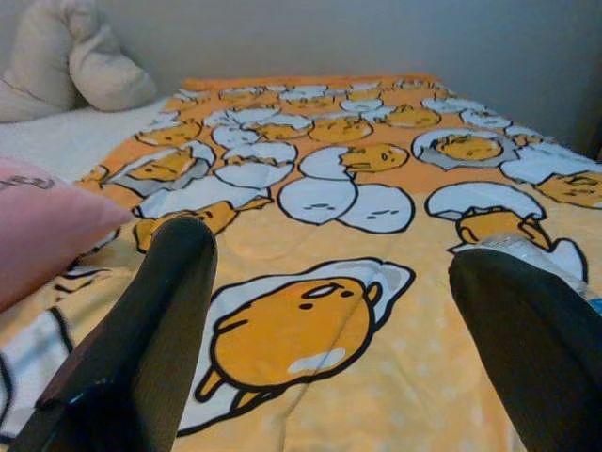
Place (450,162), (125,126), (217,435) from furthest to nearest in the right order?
(125,126) → (450,162) → (217,435)

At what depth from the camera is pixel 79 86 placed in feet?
3.492

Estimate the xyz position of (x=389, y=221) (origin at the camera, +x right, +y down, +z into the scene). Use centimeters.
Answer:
(10.5, -0.8, 48.0)

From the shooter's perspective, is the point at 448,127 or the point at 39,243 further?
the point at 448,127

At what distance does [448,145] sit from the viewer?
69.9cm

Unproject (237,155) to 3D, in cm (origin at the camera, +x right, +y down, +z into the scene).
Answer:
(-12.4, -13.3, 70.8)

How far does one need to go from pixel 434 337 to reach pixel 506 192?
0.987ft

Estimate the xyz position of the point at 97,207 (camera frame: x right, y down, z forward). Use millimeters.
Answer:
(-204, -21, 378)

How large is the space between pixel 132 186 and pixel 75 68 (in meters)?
0.693

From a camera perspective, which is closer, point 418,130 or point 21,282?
point 21,282

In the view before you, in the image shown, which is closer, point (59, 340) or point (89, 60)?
point (59, 340)

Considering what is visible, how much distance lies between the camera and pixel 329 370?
0.971 feet

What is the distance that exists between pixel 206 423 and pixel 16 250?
0.221 m

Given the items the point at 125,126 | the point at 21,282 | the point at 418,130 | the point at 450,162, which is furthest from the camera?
the point at 125,126

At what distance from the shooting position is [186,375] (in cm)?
8.3

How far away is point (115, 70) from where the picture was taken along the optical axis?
41.58 inches

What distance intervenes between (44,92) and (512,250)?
1.211m

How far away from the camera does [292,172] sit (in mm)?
635

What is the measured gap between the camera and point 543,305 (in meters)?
0.071

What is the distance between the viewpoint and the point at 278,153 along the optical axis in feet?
2.332

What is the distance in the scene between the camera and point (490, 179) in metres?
0.567

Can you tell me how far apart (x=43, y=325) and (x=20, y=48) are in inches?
42.11
